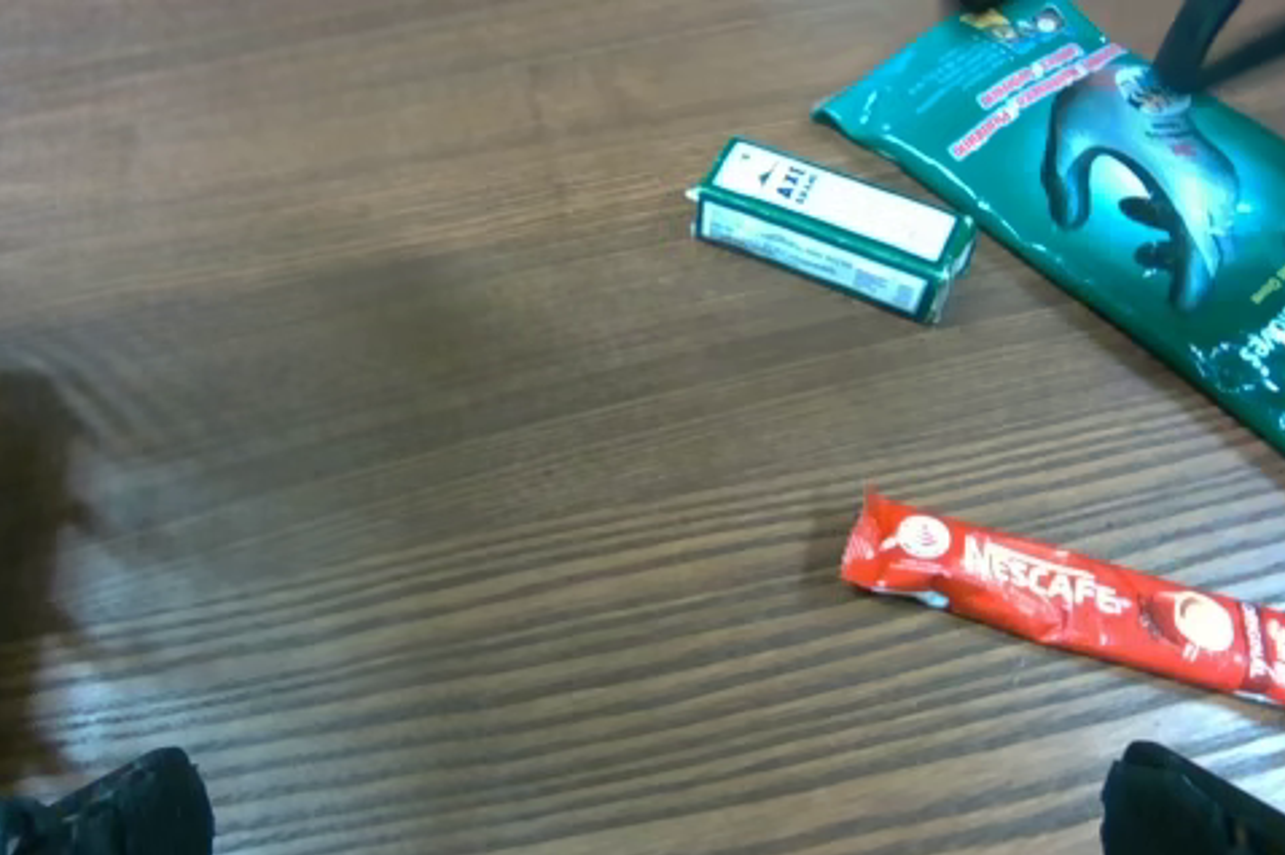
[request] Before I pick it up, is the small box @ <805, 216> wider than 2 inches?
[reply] nope
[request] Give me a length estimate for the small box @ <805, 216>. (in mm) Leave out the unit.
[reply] 94
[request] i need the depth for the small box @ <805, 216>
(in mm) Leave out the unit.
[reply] 300
